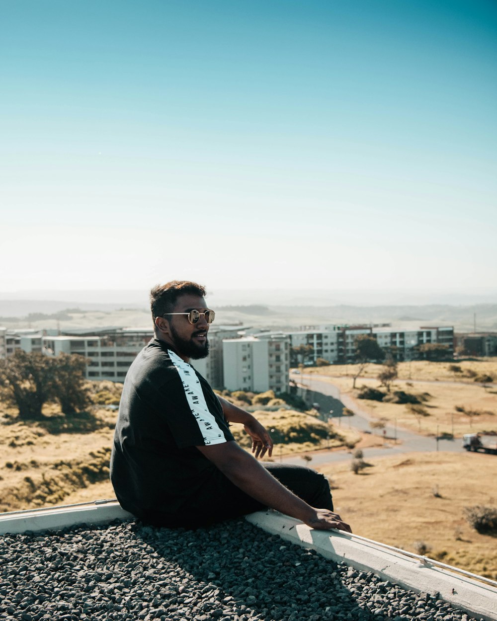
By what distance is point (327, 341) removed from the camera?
75.4 m

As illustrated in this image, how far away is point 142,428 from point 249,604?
94 cm

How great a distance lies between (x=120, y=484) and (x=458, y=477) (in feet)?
85.3

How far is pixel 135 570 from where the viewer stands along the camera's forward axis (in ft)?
8.09

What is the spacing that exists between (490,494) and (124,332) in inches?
1489

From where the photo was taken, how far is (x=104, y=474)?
78.4 feet

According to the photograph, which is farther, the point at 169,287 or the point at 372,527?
the point at 372,527

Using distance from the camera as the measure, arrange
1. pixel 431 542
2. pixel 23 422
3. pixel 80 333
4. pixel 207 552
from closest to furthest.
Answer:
pixel 207 552, pixel 431 542, pixel 23 422, pixel 80 333

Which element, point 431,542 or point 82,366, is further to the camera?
point 82,366

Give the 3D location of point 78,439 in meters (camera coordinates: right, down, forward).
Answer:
(-8.79, 6.69, 28.66)

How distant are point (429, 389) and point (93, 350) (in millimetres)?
30217

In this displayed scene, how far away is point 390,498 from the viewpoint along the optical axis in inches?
859

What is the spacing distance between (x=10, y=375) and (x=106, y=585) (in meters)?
33.8

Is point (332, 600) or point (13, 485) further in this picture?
point (13, 485)

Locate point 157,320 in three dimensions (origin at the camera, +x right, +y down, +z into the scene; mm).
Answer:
(-485, 52, 2965)

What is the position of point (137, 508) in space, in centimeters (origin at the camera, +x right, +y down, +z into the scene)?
(-58, 104, 292)

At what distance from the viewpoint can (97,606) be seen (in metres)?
2.15

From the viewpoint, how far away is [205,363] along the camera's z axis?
43.1 metres

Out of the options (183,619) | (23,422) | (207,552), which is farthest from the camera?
(23,422)

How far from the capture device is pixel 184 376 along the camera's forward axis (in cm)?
259

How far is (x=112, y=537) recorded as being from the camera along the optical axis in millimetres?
2809

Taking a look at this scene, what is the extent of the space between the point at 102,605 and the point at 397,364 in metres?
65.7

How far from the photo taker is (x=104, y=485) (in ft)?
74.9
